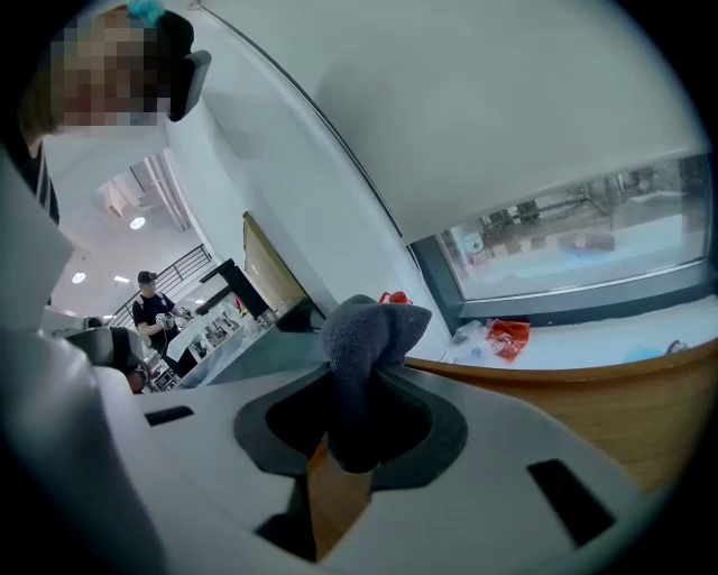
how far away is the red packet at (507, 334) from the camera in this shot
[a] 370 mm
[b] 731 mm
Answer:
[a]
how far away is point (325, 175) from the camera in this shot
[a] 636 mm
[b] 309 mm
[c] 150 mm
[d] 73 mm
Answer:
[b]
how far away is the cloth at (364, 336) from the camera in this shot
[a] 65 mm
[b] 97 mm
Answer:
[b]
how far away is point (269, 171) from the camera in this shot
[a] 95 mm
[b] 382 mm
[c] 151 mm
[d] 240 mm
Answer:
[d]
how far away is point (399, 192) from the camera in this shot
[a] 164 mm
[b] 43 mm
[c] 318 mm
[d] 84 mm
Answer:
[c]
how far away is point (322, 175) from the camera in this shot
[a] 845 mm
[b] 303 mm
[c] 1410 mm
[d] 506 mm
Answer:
[b]
